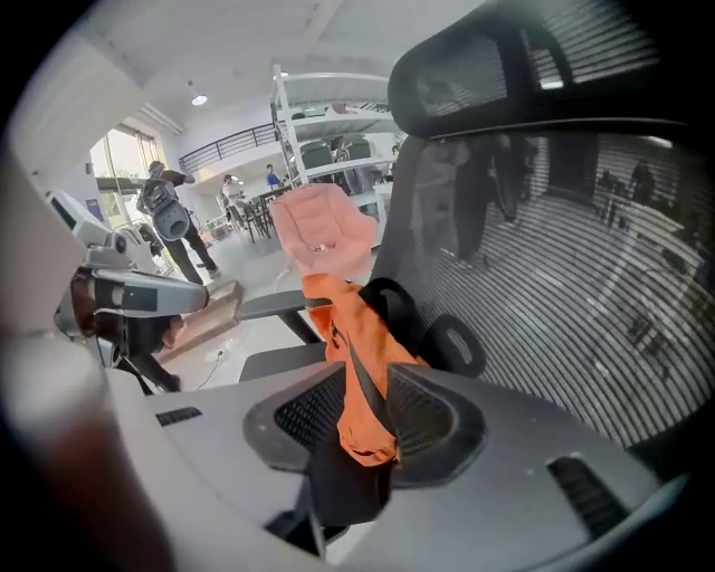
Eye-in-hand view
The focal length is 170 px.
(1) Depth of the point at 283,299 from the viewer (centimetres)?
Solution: Somewhere near 47.4 centimetres.
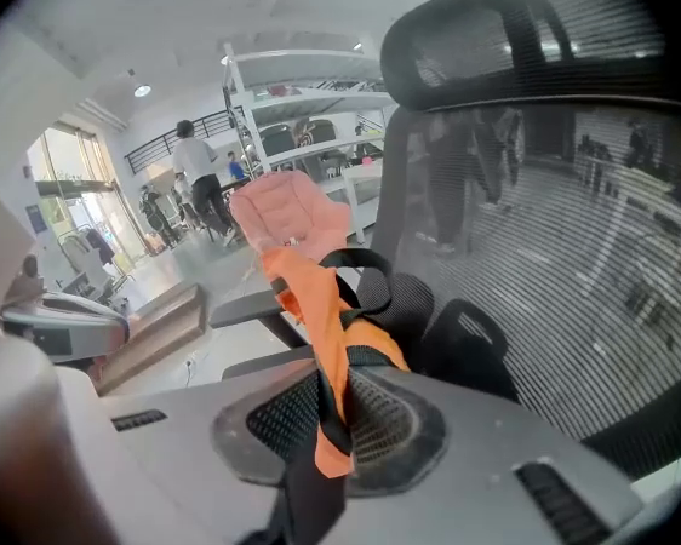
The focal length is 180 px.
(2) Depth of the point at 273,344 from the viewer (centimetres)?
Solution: Somewhere near 116.1 centimetres.
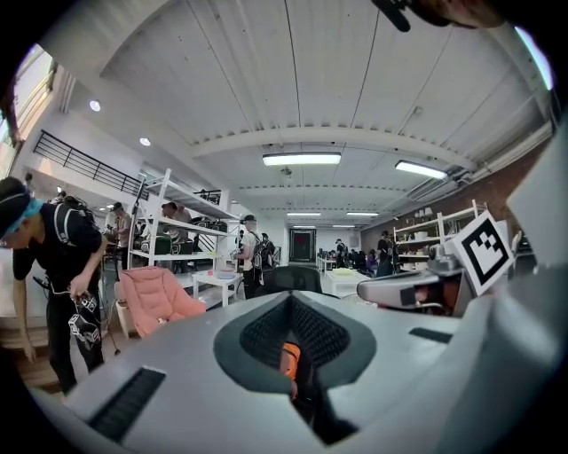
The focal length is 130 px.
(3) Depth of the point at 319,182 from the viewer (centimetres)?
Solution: Somewhere near 331.1 centimetres.
